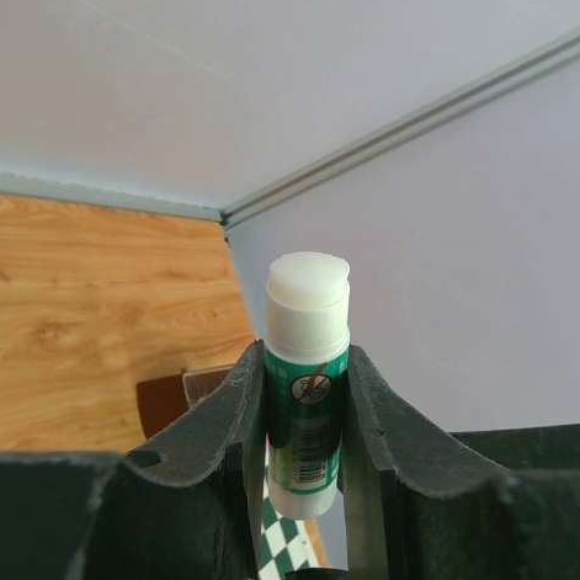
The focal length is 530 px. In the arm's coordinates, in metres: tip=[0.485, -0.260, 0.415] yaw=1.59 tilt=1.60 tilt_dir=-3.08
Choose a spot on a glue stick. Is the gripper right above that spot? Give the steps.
Glue stick: at (308, 288)
Where the gripper would land: left of the image
Offset right in the image ≈ -0.035 m (measured in the arm's xy plane; from this camera angle, the point appears right of the landing spot)
Offset up in the image ≈ -0.014 m
Image right, in the arm's axes = (cos(yaw), sin(yaw)) = (cos(1.59), sin(1.59)) = (-0.019, 1.000)
Image up, in the arm's axes = (-sin(yaw), cos(yaw)) = (-1.000, -0.019)
Move = offset right · image right + offset up · image up = -0.035 · (-0.019, 1.000) + (-0.014) · (-1.000, -0.019) = (0.015, -0.035) m
New position = tip + move = (0.485, -0.260) + (0.015, -0.035) = (0.500, -0.295) m
Distance to move = √(0.015² + (-0.035)²) = 0.038 m
Lined up (within 0.02 m)? 0.038 ≥ 0.02, so no
